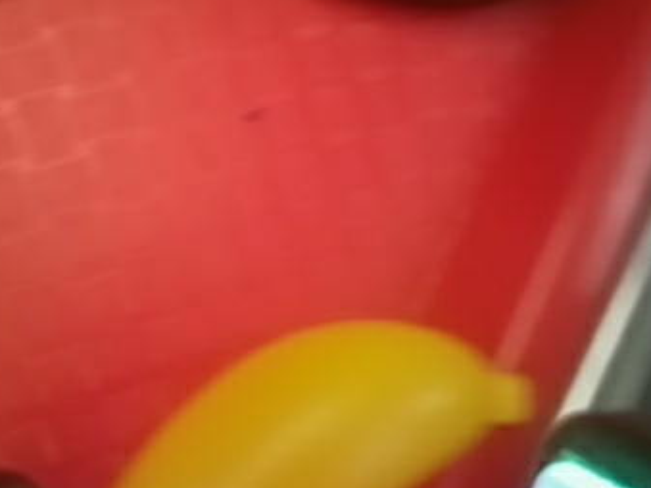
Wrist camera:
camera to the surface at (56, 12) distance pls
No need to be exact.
0.09 m
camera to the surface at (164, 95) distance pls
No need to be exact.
0.09 m
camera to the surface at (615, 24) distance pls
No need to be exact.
0.10 m
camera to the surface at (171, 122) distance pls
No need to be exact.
0.09 m
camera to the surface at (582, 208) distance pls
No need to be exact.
0.09 m
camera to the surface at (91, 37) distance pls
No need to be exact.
0.09 m
